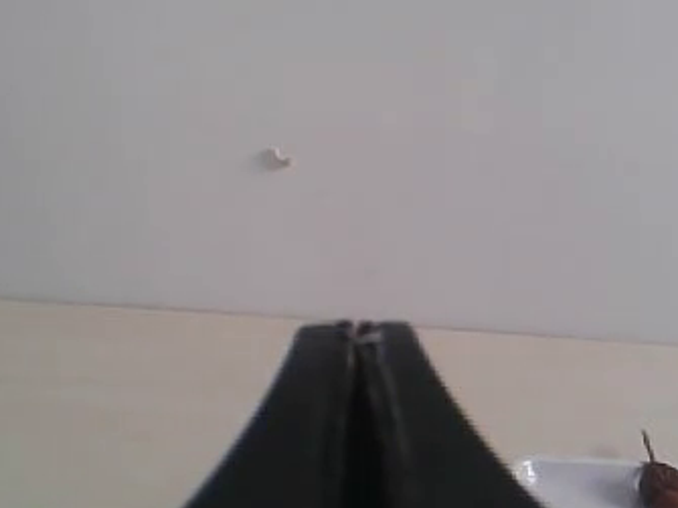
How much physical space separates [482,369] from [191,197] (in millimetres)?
247

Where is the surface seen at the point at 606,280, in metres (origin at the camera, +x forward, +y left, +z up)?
(0.812, -0.215, -0.020)

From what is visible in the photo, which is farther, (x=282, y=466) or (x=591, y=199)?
(x=591, y=199)

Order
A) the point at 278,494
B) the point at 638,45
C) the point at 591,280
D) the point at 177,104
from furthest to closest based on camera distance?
the point at 591,280 > the point at 638,45 > the point at 177,104 > the point at 278,494

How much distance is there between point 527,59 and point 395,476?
2.180 feet

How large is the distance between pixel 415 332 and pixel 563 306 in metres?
0.127

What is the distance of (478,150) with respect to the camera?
739mm

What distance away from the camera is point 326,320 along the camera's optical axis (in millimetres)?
770

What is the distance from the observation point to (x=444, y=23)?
692 millimetres

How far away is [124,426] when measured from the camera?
598 millimetres

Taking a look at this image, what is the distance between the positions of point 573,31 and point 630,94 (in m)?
0.071

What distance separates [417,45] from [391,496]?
637 mm

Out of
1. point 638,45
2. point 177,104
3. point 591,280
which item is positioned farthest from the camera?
point 591,280

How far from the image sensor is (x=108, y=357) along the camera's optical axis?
66.2 cm

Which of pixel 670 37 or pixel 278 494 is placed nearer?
pixel 278 494

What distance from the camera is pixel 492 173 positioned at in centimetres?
75.0

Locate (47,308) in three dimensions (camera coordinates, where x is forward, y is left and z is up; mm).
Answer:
(708, 203, -37)

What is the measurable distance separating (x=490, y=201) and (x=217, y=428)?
0.277m

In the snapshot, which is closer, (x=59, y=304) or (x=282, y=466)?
(x=282, y=466)

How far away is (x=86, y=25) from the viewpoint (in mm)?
643

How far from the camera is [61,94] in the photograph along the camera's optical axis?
2.160ft

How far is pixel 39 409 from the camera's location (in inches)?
23.49

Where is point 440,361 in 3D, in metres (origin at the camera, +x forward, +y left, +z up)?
(0.743, -0.074, -0.077)
